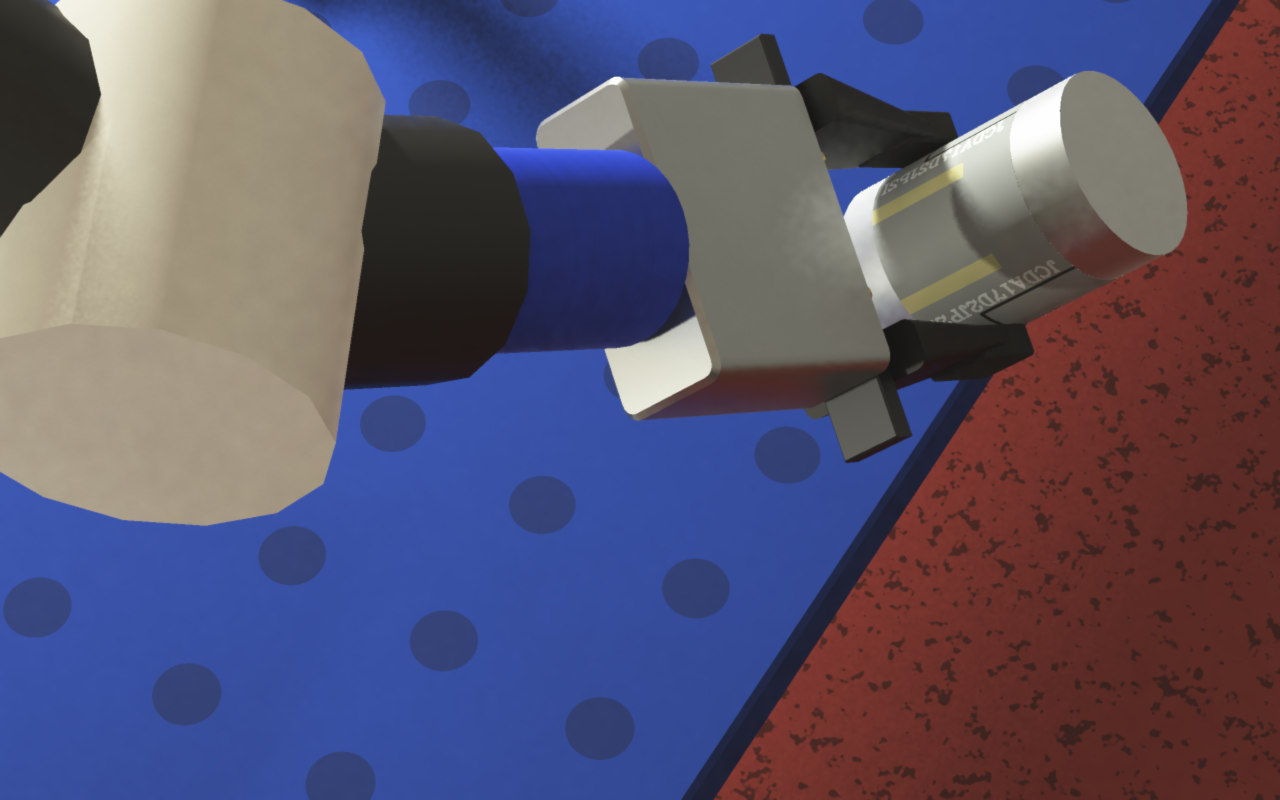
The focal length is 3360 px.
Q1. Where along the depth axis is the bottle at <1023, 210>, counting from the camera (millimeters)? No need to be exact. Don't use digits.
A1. seven hundred eighty-nine millimetres

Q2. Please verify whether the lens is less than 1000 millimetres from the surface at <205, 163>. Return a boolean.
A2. true

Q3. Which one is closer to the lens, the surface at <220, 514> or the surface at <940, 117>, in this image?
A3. the surface at <220, 514>

